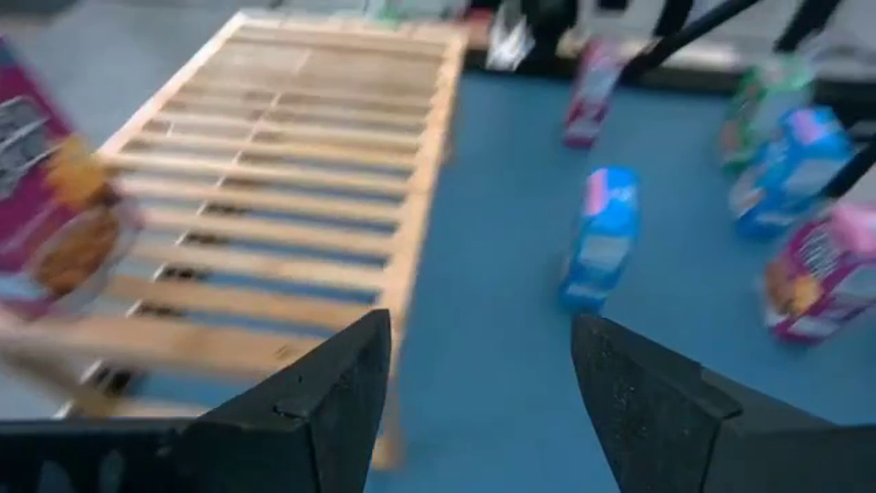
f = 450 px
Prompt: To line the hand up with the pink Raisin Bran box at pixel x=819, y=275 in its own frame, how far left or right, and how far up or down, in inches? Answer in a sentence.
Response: The in-plane displacement from the gripper axis to the pink Raisin Bran box at pixel x=819, y=275 amounts to 12.5 inches right and 3.8 inches down.

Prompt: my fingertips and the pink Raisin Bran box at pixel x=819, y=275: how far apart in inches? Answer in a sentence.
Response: The pink Raisin Bran box at pixel x=819, y=275 lies roughly 16.6 inches from the fingertips.

